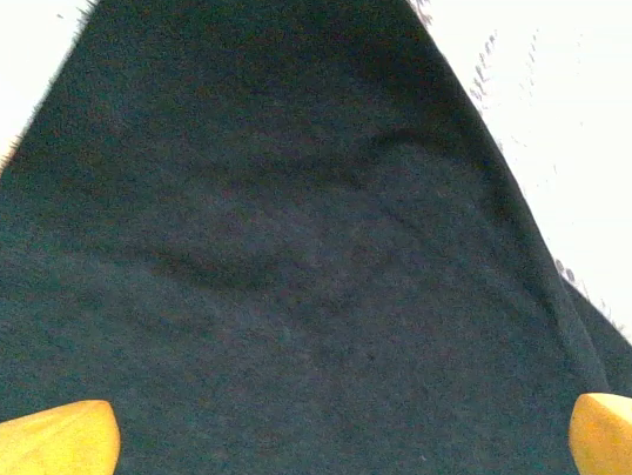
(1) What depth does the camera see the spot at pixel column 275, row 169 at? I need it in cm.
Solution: 15.2 cm.
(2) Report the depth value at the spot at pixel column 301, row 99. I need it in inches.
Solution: 5.9 in.
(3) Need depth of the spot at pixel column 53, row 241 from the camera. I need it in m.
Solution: 0.144 m.
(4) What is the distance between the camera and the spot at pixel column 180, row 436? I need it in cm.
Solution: 15.9 cm.
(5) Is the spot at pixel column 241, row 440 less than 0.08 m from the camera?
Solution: Nope.
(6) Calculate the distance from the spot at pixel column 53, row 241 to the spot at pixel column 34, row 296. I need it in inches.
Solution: 0.7 in.
